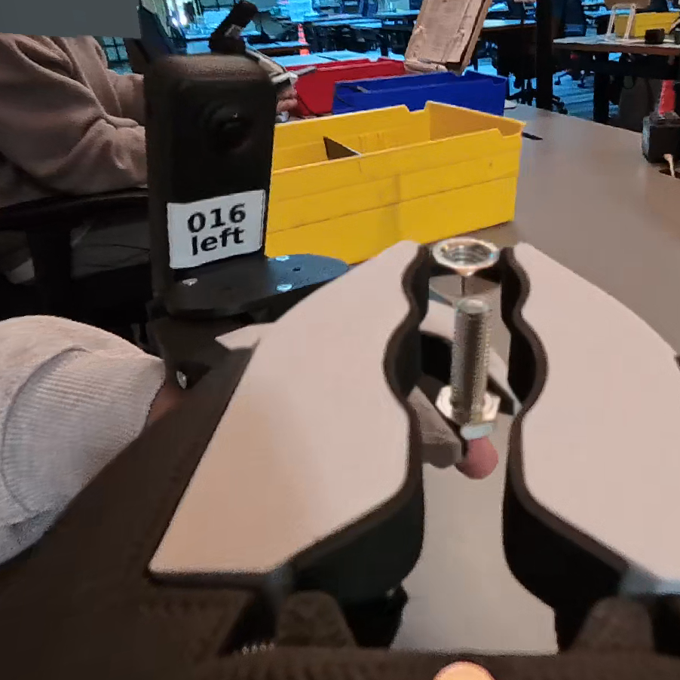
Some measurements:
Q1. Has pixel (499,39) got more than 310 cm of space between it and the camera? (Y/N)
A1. Y

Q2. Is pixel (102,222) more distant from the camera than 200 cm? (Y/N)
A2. N

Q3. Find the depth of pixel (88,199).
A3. 100.7 cm from the camera.

